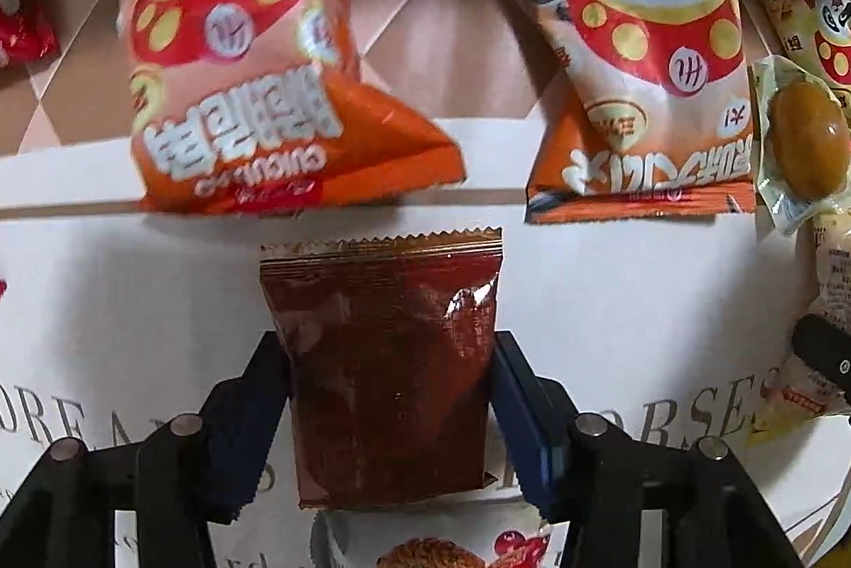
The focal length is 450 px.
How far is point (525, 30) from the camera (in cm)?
11.6
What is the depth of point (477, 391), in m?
0.10
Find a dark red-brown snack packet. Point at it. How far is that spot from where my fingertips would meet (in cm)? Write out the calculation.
Where the fingertips would meet: at (383, 341), depth ≈ 13.1 cm
Dark red-brown snack packet: at (383, 327), depth ≈ 10.2 cm
Ahead = object depth − fingertip depth = 10.2 − 13.1 = -2.9 cm
Right of the fingertips ≈ 0.0 cm
Down from the fingertips ≈ -1.1 cm
Straight-line distance = √(ahead² + right² + down²) = √((-2.9)² + 0.0² + (-1.1)²) = 3.1 cm
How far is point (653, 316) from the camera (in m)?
0.13
